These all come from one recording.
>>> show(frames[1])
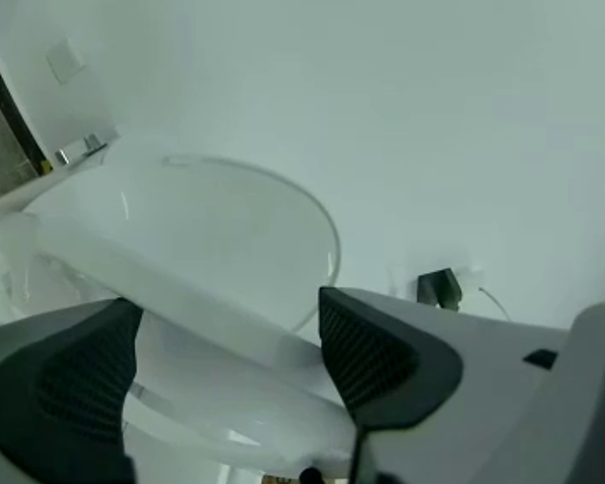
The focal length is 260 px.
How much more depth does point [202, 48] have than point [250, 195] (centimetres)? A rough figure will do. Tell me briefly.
Point [202, 48] is farther by 11 centimeters.
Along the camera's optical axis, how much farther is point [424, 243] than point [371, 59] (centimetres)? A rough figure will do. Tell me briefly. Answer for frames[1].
The gap is 29 centimeters.
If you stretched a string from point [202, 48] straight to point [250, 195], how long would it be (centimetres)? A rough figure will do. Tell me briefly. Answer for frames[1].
approx 35 centimeters
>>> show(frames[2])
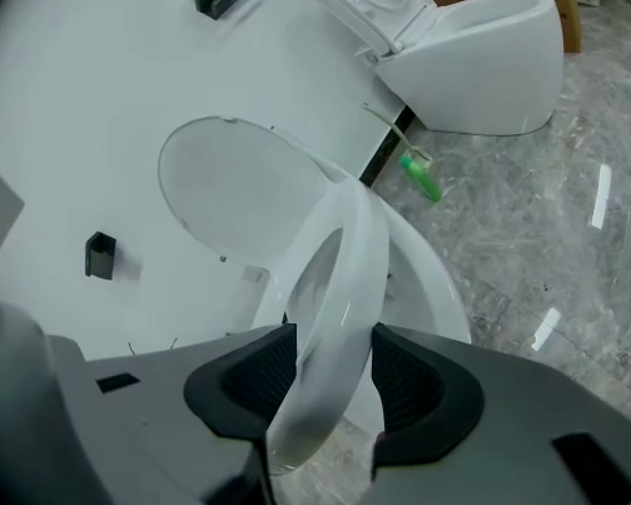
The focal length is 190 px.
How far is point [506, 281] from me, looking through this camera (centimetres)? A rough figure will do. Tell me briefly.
38 centimeters or so.
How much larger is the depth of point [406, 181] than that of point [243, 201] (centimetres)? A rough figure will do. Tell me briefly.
Around 31 centimeters, I think.
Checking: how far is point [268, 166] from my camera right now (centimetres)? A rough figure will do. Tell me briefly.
41 centimeters from the camera.
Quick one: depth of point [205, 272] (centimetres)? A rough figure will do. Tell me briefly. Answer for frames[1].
Around 29 centimeters.
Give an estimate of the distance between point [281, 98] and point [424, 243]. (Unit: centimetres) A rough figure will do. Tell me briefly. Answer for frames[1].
The distance is about 51 centimeters.
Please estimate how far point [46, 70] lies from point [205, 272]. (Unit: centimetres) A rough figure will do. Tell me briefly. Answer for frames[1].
Approximately 64 centimeters.
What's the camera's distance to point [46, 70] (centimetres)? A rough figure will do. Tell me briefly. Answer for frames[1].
About 32 centimeters.
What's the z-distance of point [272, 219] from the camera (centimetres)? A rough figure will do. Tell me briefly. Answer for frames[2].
Roughly 48 centimeters.
